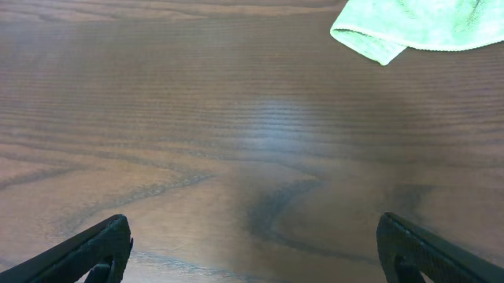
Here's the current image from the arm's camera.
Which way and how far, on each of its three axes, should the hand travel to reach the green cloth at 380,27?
12.3 cm right, 6.9 cm up and 19.3 cm forward, relative to the hand.

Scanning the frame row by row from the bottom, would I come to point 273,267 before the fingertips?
Yes.

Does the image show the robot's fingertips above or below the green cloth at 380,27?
The robot's fingertips appear below the green cloth at 380,27 in the image.

